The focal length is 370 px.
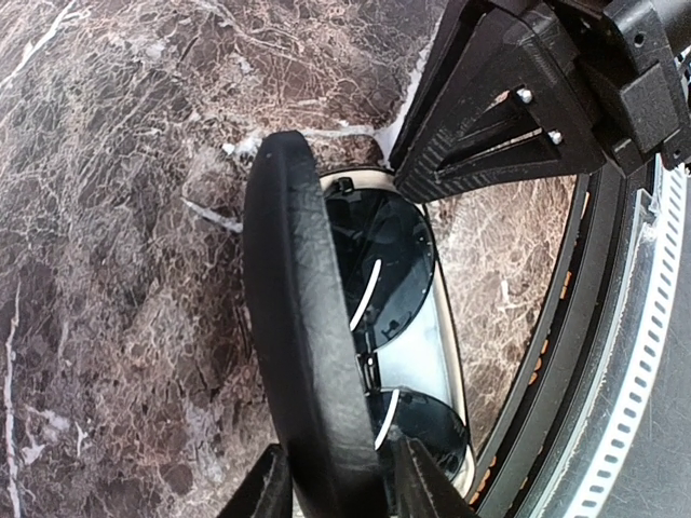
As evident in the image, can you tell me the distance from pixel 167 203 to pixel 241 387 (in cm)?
8.7

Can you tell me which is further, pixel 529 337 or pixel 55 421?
pixel 529 337

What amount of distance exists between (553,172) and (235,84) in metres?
0.147

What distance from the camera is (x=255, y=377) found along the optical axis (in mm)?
149

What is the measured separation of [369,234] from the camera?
0.139 m

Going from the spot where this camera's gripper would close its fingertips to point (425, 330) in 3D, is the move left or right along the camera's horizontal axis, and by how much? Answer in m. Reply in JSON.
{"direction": "right", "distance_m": 0.038}

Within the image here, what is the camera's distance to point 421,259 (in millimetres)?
142

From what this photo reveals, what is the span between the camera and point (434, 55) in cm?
12.0

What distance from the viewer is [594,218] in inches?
7.42

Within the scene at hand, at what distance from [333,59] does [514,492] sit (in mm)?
253

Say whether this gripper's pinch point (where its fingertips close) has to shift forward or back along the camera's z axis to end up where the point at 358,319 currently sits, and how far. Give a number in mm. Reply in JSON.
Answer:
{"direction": "forward", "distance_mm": 42}

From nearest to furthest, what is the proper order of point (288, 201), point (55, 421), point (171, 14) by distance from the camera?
point (288, 201) → point (55, 421) → point (171, 14)

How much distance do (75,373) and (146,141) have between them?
0.113 metres

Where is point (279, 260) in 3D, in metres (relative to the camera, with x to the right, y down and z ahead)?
(-0.014, 0.000, 0.087)

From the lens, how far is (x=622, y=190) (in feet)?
0.643

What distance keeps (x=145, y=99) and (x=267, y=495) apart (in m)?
0.176

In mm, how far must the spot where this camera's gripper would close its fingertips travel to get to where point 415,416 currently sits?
51

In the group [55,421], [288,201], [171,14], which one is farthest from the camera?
[171,14]

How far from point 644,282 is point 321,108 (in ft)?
0.756

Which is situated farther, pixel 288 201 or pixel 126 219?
pixel 126 219

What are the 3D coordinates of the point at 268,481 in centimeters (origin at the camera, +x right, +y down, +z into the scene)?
(-1.5, 4.9, 7.1)

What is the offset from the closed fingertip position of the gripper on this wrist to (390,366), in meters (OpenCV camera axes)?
(0.021, -0.007, 0.066)

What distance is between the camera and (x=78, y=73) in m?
0.150

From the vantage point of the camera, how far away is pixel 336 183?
0.472ft

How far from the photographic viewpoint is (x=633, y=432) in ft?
0.574

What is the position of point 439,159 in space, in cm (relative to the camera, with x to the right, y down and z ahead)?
(3.8, -3.7, 13.0)

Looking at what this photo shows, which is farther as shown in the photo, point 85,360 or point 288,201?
point 85,360
